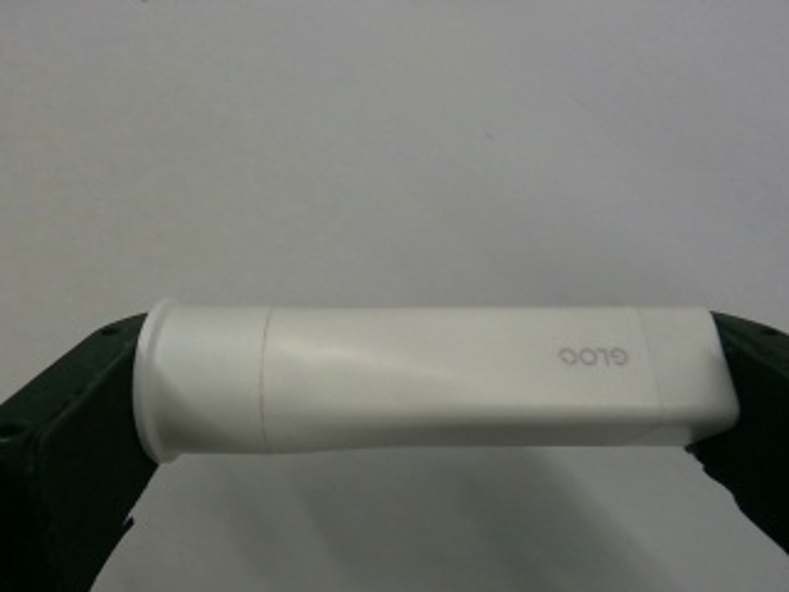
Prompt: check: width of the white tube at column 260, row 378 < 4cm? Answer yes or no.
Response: Yes.

